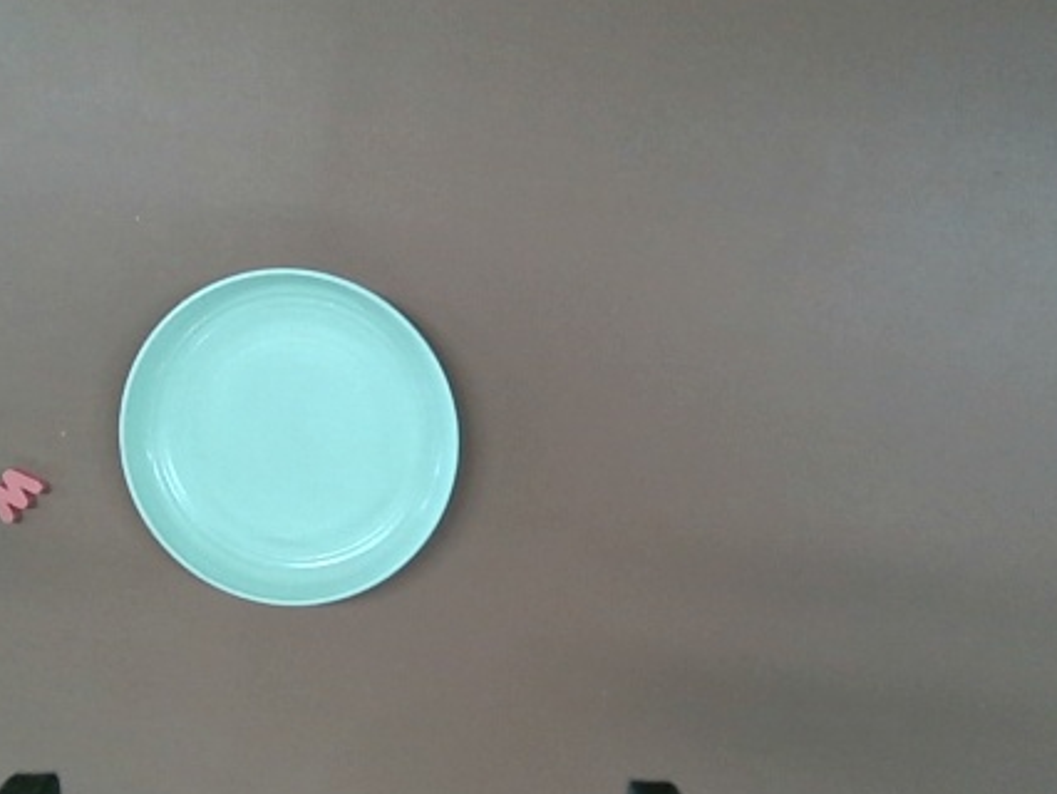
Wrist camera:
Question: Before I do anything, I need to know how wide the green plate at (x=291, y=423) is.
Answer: I'd put it at 7.8 inches.

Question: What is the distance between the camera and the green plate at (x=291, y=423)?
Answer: Depth: 22.6 inches.

